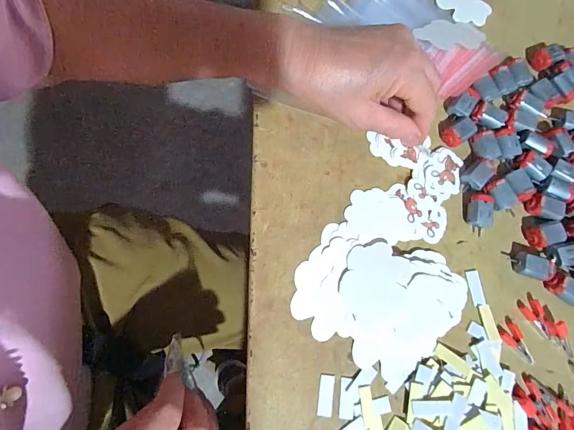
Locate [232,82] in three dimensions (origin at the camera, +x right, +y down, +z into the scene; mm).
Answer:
(-188, -458, 1199)

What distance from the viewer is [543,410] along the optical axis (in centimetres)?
26.9

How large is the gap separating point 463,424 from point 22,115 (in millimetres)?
1281

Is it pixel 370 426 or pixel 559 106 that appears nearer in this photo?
pixel 370 426

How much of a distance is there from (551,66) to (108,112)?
3.767 feet

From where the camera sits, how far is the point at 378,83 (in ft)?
0.796

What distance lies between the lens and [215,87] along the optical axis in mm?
1178

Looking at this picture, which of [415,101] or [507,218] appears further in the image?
[507,218]

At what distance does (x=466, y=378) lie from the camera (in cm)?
27.1

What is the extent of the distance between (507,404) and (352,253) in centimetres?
16.4

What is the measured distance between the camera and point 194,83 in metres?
1.160

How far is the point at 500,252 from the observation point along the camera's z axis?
307 mm

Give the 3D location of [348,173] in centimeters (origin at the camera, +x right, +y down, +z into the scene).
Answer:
(5.5, -3.7, 31.5)

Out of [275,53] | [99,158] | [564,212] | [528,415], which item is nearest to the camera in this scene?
[275,53]

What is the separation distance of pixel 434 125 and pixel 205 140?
913 mm

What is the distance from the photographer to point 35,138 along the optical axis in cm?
103.6

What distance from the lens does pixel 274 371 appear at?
0.885 feet

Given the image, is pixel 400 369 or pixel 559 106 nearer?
pixel 400 369

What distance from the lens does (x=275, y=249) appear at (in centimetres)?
29.4

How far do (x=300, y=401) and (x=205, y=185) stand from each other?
2.962ft

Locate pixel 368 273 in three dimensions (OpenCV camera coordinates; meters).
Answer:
(0.068, 0.048, 0.287)

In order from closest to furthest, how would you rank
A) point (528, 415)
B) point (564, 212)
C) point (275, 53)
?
point (275, 53)
point (528, 415)
point (564, 212)

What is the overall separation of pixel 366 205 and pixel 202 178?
0.871 metres
